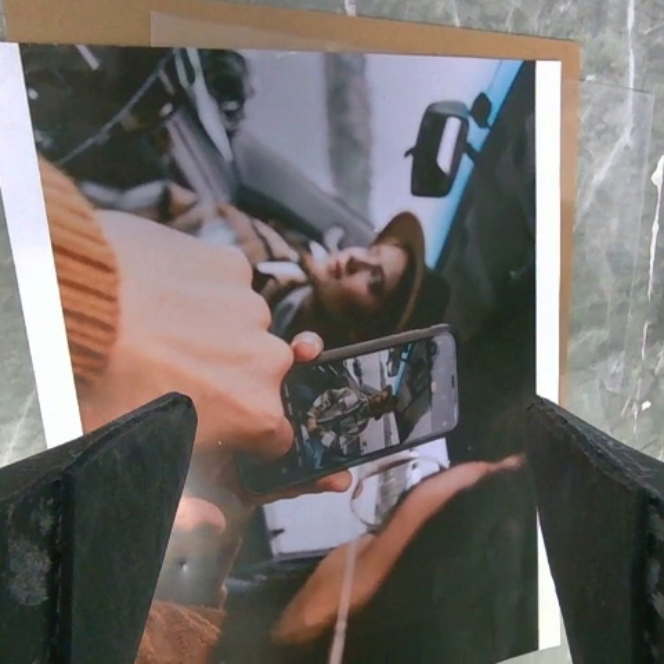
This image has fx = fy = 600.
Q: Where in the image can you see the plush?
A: not in this picture
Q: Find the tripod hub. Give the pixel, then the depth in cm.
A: no tripod hub in view
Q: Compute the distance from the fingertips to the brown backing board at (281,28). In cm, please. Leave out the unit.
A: 23
